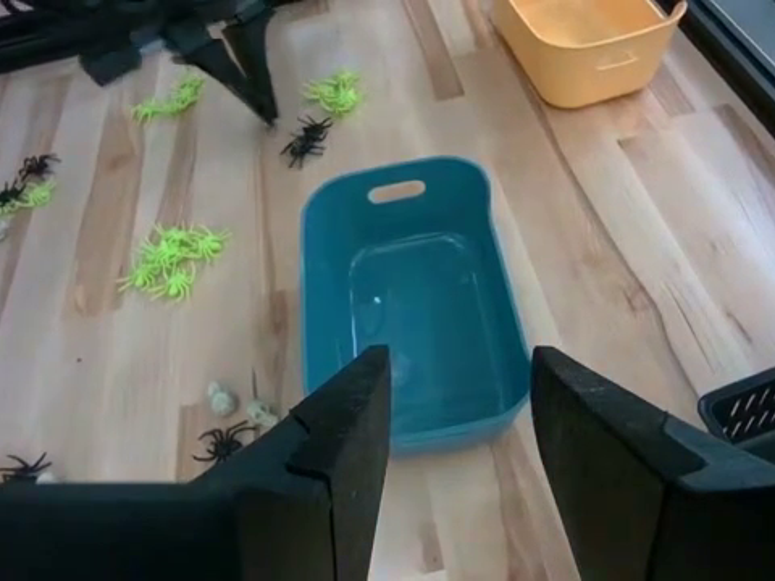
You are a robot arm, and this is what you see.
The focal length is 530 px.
Splitting the image down the middle and listing items per half, on which half's list, left or right, does the black spider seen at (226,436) not appear?
1) left
2) right
Answer: 2
If the camera were level and pointing due north, would the black spider be toward the east or west?
1) west
2) east
Answer: 1
